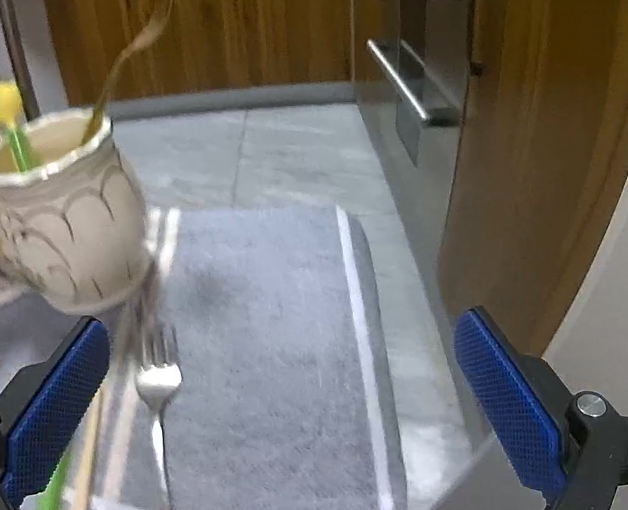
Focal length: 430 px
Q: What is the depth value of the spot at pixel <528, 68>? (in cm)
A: Roughly 38.2 centimeters from the viewpoint.
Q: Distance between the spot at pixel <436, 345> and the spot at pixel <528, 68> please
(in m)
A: Around 0.575 meters, point to point.
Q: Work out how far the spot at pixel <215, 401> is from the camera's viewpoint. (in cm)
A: Depth: 19.4 centimeters.
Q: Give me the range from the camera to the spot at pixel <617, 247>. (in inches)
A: Roughly 6.4 inches.
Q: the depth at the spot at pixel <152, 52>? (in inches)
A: I'd estimate 56.8 inches.
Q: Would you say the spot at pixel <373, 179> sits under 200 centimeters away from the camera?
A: Yes.
